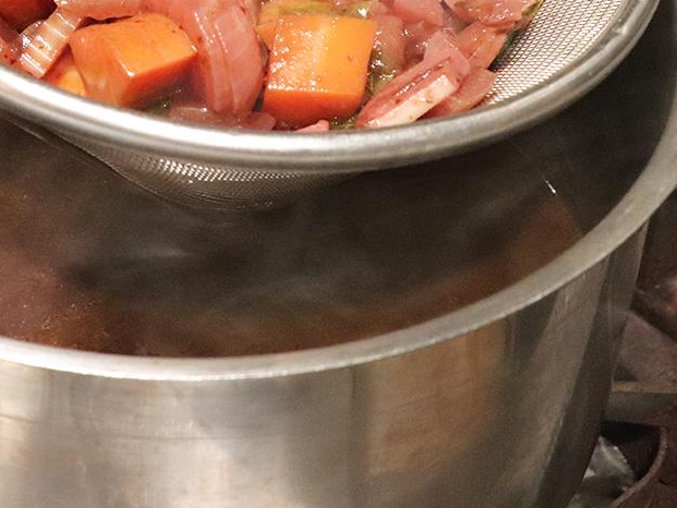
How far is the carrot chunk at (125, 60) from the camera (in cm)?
33.4
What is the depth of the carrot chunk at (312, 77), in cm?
33.6
